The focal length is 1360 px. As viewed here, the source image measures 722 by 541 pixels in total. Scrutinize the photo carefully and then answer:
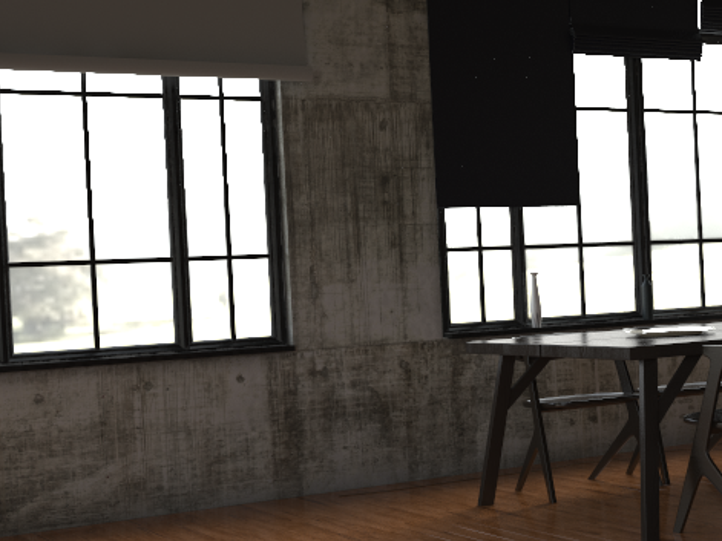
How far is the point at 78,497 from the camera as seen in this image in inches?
329

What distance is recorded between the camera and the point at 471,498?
8.48m

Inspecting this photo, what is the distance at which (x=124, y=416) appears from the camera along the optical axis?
850 cm

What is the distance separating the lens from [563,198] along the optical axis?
1005 cm

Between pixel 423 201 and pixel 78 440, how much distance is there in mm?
2847

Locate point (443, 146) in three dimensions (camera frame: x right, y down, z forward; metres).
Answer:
(0.59, -0.88, 9.60)

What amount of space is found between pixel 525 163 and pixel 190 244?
260 cm

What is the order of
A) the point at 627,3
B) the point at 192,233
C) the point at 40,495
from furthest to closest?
the point at 627,3, the point at 192,233, the point at 40,495

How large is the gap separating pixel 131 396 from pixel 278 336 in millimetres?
1077

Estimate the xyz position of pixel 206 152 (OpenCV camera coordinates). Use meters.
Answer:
(-0.99, -0.76, 8.90)

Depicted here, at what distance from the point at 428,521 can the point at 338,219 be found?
235 centimetres

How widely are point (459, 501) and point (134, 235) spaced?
2.63 m

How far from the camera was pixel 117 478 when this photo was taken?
8471 millimetres

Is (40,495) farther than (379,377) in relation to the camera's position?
No

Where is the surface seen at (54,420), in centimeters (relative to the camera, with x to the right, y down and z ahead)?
(-183, 90, 832)

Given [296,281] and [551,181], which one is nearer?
[296,281]

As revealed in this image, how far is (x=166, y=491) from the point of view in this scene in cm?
860

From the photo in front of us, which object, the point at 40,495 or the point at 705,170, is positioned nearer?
the point at 40,495

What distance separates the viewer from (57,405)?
328 inches

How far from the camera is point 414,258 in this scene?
945cm

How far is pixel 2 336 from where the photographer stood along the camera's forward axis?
27.1 ft

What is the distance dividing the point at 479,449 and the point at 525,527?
225 centimetres

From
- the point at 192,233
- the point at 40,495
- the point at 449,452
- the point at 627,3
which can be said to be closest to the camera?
the point at 40,495
